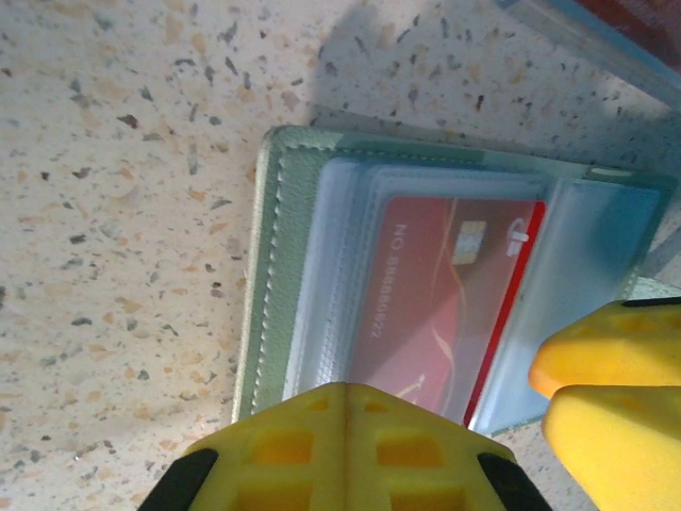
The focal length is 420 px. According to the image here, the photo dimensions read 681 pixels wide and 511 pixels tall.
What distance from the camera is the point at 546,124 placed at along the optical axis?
4.44 inches

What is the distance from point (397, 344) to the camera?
0.328 ft

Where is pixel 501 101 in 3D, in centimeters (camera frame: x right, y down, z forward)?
(4.0, -3.8, 10.2)

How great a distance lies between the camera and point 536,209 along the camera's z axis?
106mm

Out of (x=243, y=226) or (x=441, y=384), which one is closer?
(x=243, y=226)

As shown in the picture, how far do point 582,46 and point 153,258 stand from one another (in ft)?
0.385

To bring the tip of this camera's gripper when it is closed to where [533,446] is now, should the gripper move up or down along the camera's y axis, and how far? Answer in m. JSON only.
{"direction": "down", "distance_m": 0.057}

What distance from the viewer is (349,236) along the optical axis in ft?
0.270

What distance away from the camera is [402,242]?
0.088 meters

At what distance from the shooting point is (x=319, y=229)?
0.080m

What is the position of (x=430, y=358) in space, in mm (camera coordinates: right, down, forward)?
(24, 27, 108)

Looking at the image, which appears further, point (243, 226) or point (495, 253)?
point (495, 253)

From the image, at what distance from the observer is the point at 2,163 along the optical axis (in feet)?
0.197

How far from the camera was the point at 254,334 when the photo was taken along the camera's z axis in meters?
0.085

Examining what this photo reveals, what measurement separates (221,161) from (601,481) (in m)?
0.101

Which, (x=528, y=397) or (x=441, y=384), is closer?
(x=441, y=384)

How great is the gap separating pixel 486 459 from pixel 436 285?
1.71 inches

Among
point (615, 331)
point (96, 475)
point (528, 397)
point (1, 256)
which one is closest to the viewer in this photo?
point (1, 256)

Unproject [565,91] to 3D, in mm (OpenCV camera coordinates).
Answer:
(61, -45, 112)

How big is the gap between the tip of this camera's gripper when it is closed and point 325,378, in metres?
0.008

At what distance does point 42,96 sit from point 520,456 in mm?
220

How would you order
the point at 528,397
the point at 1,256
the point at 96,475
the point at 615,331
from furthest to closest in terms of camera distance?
the point at 528,397 → the point at 615,331 → the point at 96,475 → the point at 1,256

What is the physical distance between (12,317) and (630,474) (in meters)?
0.118

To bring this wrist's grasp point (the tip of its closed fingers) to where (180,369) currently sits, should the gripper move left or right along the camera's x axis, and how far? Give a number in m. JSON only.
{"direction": "left", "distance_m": 0.035}

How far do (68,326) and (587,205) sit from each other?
0.138 metres

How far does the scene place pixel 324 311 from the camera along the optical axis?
3.43 inches

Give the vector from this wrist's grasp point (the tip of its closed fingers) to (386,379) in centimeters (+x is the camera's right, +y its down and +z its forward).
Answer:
(1.0, -0.3, 1.0)
